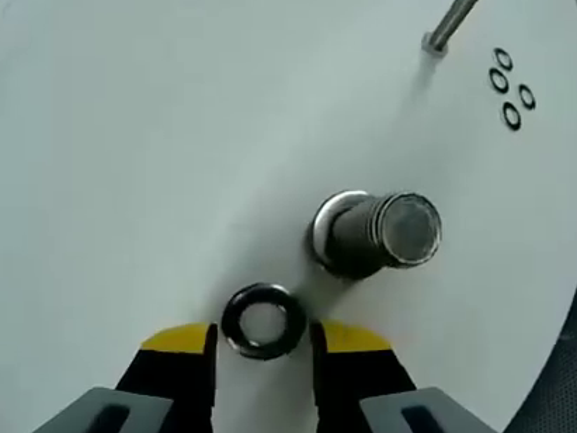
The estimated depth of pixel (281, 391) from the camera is 12.8 cm.
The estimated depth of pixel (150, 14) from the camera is 14.0 cm.
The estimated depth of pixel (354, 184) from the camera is 13.7 cm.
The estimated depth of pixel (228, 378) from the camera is 12.7 cm.
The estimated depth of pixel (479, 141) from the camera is 14.3 cm.
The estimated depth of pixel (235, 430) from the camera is 12.4 cm.
